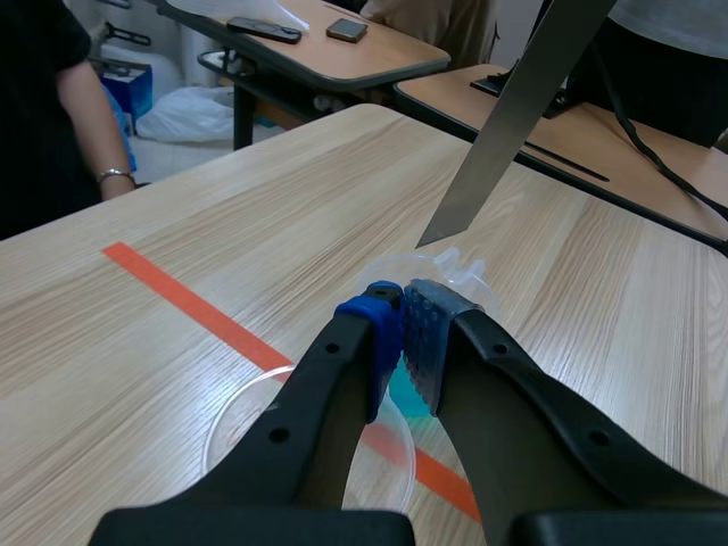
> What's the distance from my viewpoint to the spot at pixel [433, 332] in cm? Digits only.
9.6
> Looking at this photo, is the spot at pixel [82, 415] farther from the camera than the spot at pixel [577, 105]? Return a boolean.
False
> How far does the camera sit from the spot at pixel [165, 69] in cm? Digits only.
237.4
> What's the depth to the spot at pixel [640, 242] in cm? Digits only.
58.8
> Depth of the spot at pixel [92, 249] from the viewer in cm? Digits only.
39.5
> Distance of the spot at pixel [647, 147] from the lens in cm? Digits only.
84.2
